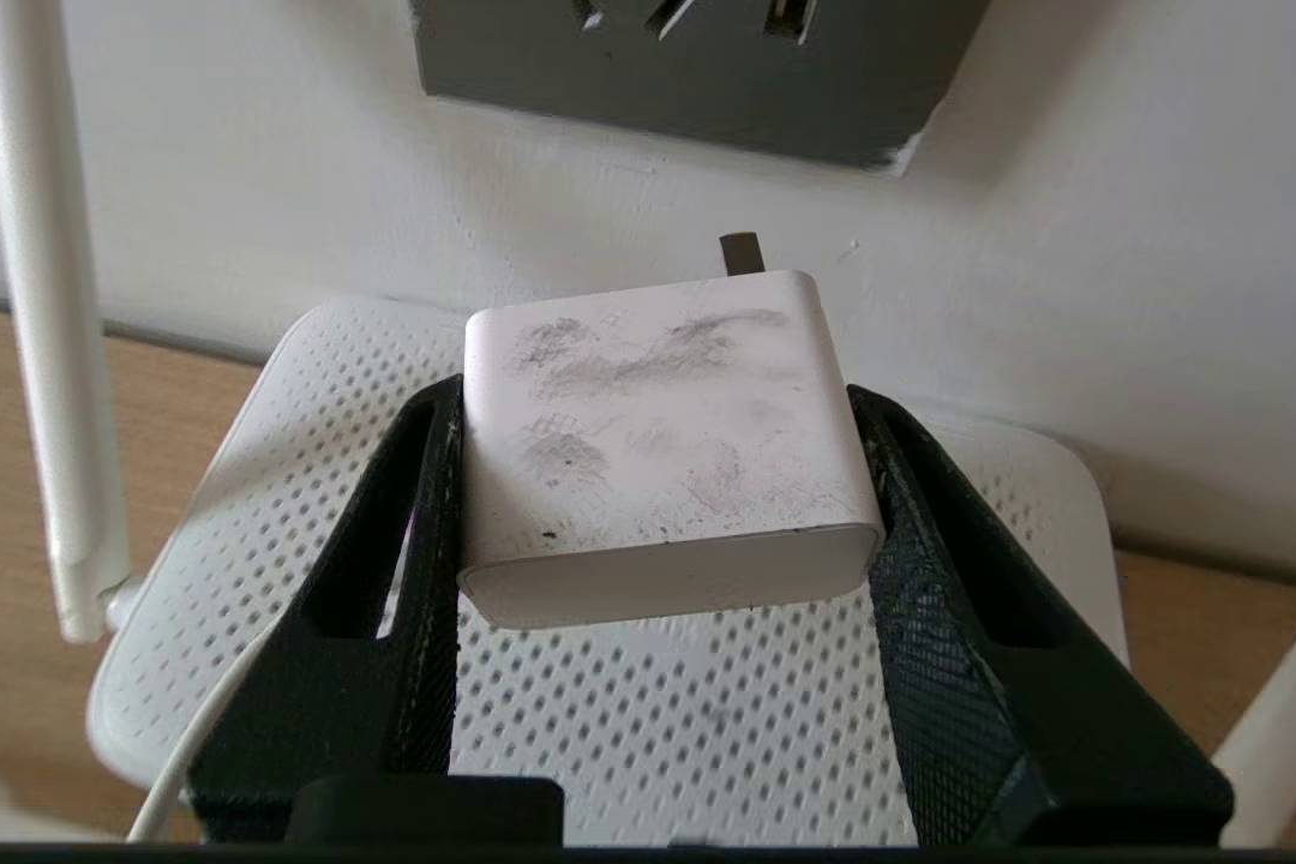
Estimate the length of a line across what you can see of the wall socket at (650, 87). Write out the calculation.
Physical span ≈ 9.0 cm
Endpoints: (425, 87), (947, 87)
Span in pixels = 947 − 425 = 522 px
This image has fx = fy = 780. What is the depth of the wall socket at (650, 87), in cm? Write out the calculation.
Depth = focal length × physical span ÷ span in pixels = 780 × 9.0 ÷ 522 = 13.4 cm
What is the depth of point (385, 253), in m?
0.20
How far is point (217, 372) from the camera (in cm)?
24.0
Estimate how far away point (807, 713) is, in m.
0.17
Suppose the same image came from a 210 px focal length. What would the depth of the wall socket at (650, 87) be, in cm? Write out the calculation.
Depth = focal length × physical span ÷ span in pixels = 210 × 9.0 ÷ 522 = 3.6 cm
